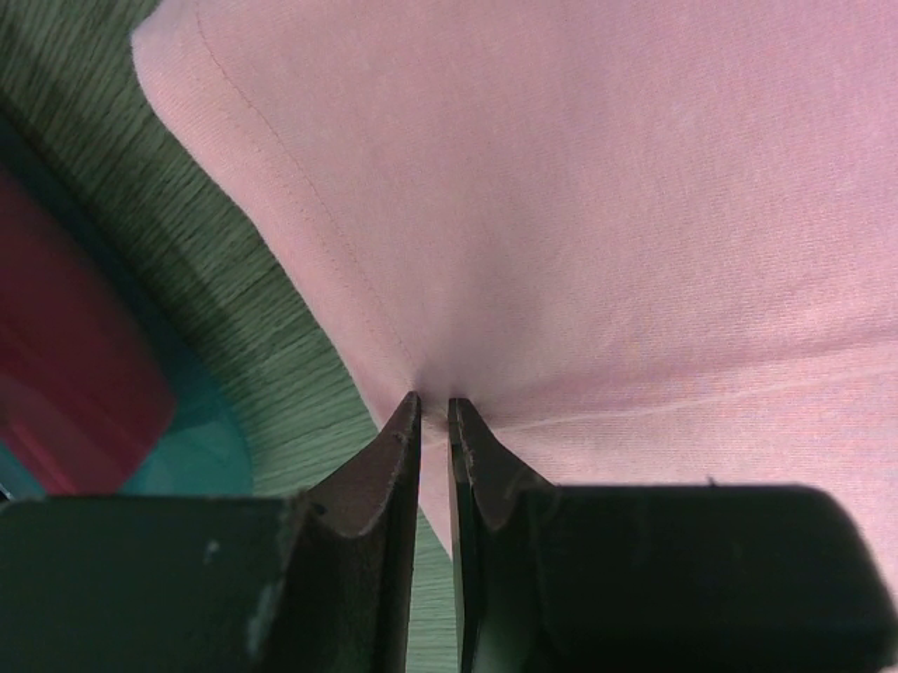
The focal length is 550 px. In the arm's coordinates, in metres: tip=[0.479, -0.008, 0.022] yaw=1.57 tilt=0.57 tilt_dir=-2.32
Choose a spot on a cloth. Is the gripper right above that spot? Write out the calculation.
Cloth: at (599, 220)
Where the gripper would land: (449, 393)
Error right in the image: about 0.036 m
Error up in the image: about 0.054 m
Image right, in the arm's axes = (cos(yaw), sin(yaw)) = (cos(1.57), sin(1.57)) = (0.001, 1.000)
Image up, in the arm's axes = (-sin(yaw), cos(yaw)) = (-1.000, 0.001)
Move = error right * image right + error up * image up = 0.036 * (0.001, 1.000) + 0.054 * (-1.000, 0.001) = (-0.054, 0.036) m
New position = tip + move = (0.479, -0.008) + (-0.054, 0.036) = (0.425, 0.028) m
Distance to move = sqrt((-0.054)^2 + 0.036^2) = 0.065 m
Lined up (within 0.02 m)? 0.065 >= 0.02, so no
